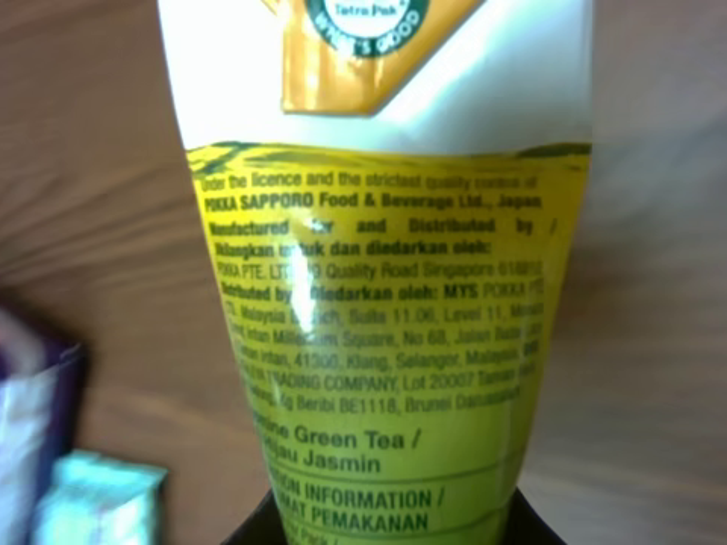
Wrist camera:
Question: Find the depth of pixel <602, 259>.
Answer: 166 millimetres.

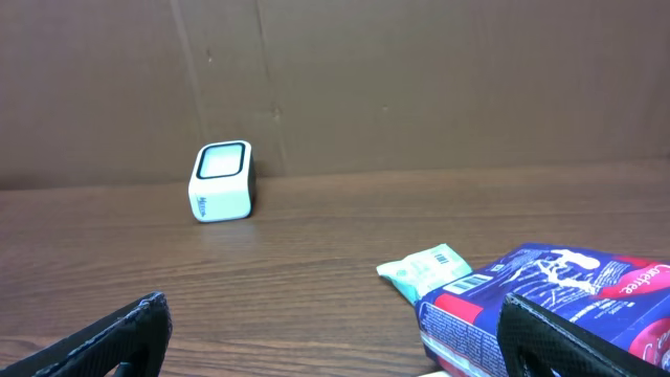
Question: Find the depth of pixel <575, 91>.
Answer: 552 millimetres.

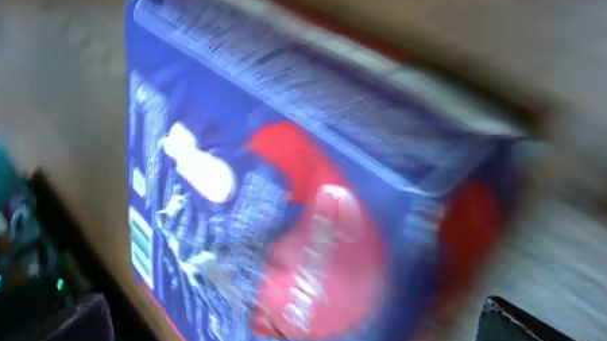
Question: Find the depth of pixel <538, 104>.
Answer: 113 millimetres.

